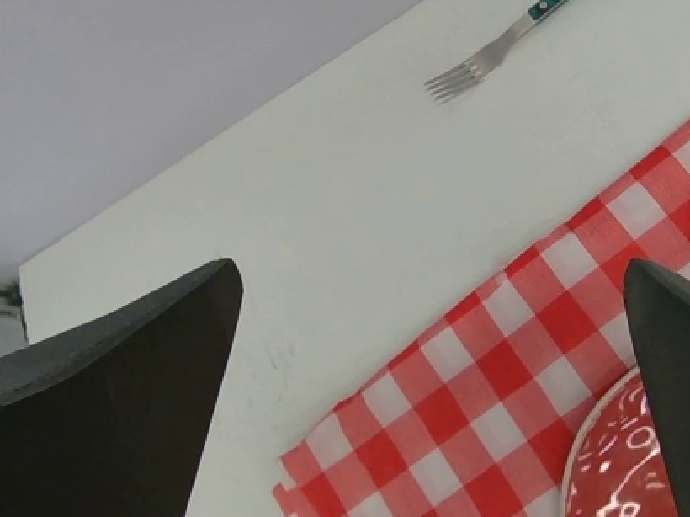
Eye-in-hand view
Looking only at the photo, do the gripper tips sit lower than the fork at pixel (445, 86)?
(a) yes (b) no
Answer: (a) yes
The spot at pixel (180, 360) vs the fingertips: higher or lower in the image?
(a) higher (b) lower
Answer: (b) lower
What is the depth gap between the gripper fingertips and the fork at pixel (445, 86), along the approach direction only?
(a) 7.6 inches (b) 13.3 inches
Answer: (b) 13.3 inches
